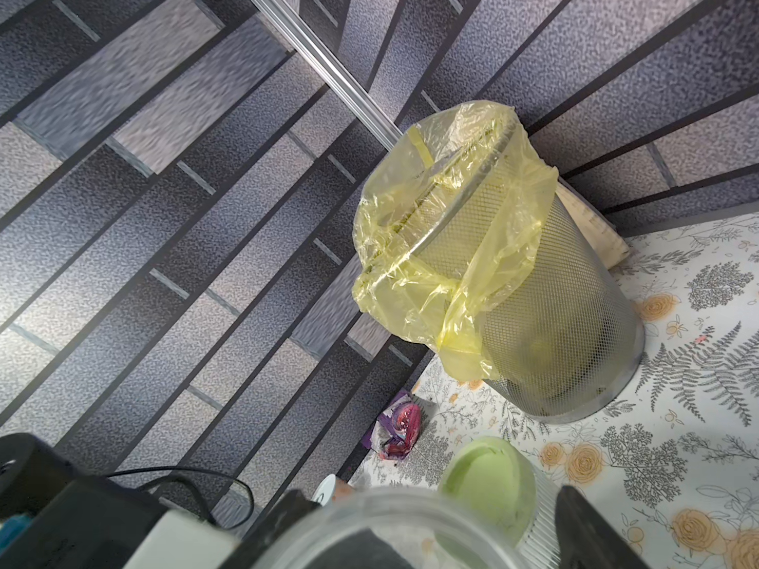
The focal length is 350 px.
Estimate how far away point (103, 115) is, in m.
0.580
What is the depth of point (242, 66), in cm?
66.6
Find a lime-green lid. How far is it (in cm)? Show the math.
Location: (489, 475)
Opposite edges: (456, 453), (534, 511)
Span in the image = √((534 - 456)² + (511 - 453)²) = 97 px
Actual span ≈ 7.3 cm
Depth = focal length · actual span / span in the image = 350 · 7.3 / 97 = 26.3 cm
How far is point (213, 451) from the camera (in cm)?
65.8
